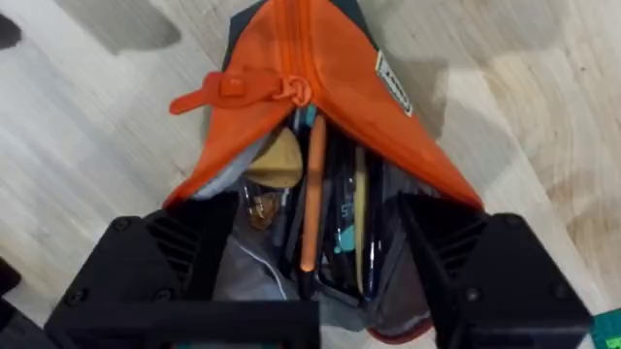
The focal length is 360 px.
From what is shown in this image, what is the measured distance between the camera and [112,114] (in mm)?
256

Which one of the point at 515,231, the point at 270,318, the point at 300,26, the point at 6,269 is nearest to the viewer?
the point at 270,318

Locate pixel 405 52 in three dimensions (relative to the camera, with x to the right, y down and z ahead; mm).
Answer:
(57, -74, 224)

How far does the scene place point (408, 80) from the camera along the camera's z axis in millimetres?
230

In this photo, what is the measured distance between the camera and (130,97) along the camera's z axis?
25.0cm

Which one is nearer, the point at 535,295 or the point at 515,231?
the point at 535,295

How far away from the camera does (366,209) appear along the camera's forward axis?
0.229m

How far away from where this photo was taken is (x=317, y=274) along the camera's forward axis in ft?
0.846

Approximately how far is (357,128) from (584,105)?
0.161m

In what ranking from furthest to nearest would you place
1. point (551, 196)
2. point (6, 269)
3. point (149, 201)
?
point (6, 269) > point (149, 201) > point (551, 196)

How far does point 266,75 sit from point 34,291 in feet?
1.066

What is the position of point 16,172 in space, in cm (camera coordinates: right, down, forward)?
(-23.7, 0.2, 28.1)

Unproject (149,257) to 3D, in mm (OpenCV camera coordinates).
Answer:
(-59, 31, 126)

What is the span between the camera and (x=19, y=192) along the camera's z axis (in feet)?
0.947

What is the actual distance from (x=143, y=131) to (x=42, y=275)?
0.188 meters

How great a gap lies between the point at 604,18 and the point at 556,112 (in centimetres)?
5.8

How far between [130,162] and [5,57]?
4.18 inches

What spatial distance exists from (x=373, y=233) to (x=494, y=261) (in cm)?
11.2

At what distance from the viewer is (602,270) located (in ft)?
0.903

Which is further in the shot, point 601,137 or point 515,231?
point 601,137

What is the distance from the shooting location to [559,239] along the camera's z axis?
26.8 cm

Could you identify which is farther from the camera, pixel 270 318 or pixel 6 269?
pixel 6 269

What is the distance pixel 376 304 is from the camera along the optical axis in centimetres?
23.1
